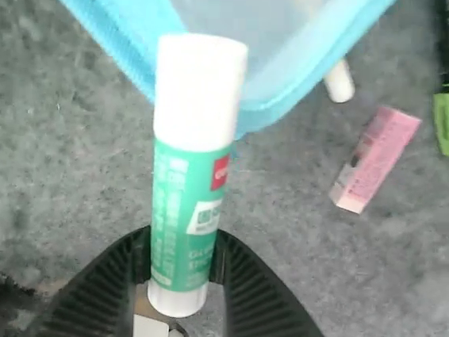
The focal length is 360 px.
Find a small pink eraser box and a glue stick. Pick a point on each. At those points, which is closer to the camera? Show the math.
Small pink eraser box: at (391, 129), depth ≈ 18.9 cm
Glue stick: at (201, 68), depth ≈ 8.4 cm
Depths: 8.4 < 18.9
Closer: glue stick
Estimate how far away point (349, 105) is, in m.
0.196
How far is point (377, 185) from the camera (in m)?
0.201
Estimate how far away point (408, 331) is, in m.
0.258
